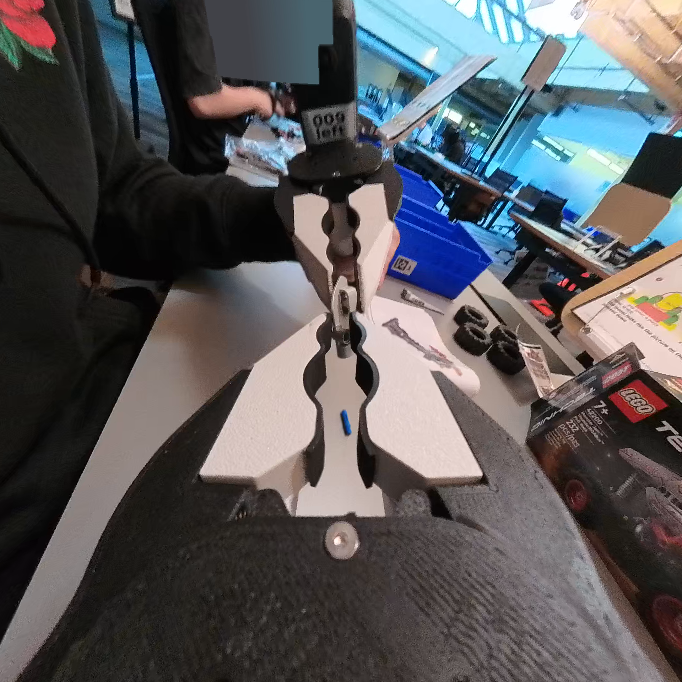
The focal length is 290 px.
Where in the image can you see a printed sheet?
(413,343)

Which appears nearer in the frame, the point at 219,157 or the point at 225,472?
the point at 225,472

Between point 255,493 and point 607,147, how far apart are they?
23.399ft

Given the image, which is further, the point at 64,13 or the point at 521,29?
the point at 521,29

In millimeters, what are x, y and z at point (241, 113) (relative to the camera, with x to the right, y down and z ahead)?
(-345, -785, 988)

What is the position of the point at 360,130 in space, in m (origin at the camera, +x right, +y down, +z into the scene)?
(0.095, -1.040, 1.411)

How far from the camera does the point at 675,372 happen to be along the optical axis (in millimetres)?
342

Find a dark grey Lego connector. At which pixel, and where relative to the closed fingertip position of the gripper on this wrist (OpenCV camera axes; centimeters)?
(341,345), offset (0.0, 1.7, -0.4)

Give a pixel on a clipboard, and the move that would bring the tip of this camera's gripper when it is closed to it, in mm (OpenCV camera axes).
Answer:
[627, 306], offset (410, -35, 256)

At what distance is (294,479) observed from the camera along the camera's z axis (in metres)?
0.071

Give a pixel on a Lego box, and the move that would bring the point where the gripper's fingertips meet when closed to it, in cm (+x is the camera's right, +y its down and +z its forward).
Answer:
[609, 443], offset (25.9, 11.3, 12.4)

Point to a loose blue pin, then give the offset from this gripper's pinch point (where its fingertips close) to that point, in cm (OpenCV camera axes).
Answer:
(346, 420), offset (0.5, 8.8, 11.3)

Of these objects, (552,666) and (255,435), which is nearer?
(552,666)

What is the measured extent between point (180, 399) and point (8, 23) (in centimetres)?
24.1

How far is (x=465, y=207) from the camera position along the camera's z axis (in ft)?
11.552

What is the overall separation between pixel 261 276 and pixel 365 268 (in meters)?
0.258

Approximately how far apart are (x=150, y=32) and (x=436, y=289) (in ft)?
3.516

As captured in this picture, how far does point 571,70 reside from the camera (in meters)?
4.705

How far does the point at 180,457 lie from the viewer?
0.067 metres

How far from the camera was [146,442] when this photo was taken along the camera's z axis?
0.639 ft

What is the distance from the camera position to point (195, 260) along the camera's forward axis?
0.991 feet

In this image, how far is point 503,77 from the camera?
180.98 inches
